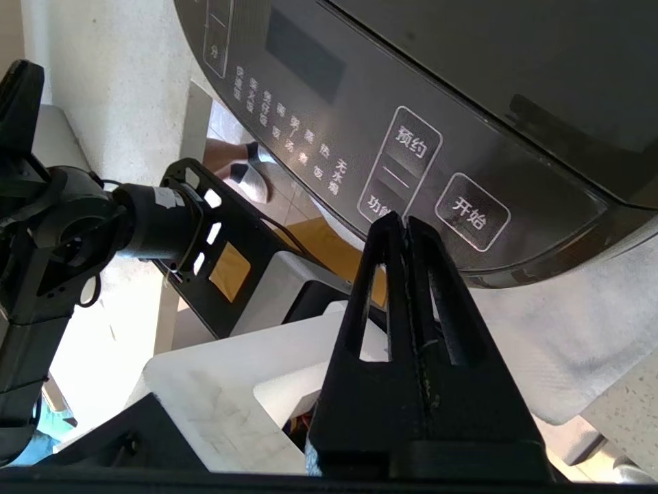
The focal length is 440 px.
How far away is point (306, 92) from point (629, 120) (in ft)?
0.372

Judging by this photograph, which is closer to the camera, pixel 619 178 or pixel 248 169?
pixel 619 178

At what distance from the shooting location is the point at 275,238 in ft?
1.660

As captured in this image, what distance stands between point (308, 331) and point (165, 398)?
0.150 m

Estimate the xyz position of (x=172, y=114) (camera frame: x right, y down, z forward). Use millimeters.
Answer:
(-212, -180, 621)

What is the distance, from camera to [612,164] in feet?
0.350

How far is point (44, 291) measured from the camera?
1.531 feet

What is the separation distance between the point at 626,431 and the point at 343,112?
1.093 feet

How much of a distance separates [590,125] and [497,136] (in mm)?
25

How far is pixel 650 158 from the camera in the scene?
0.330 ft

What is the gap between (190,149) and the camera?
2.116ft

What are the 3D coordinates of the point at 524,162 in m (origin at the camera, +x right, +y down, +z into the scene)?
(0.055, -0.024, 0.122)

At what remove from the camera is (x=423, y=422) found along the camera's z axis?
7.2cm

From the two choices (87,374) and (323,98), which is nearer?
(323,98)

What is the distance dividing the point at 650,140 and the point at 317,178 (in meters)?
0.119

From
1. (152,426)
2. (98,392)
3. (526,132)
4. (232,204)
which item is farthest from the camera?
(98,392)

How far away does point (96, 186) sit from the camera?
480 mm

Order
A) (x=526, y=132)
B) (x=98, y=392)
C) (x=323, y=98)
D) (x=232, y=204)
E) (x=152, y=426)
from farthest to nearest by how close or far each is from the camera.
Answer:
(x=98, y=392) → (x=232, y=204) → (x=152, y=426) → (x=323, y=98) → (x=526, y=132)

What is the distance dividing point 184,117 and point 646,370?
0.582 meters

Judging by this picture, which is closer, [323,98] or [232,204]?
[323,98]

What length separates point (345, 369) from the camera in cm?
8.4

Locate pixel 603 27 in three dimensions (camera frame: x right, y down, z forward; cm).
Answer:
(6.5, -5.2, 9.9)

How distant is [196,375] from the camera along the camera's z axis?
265 mm
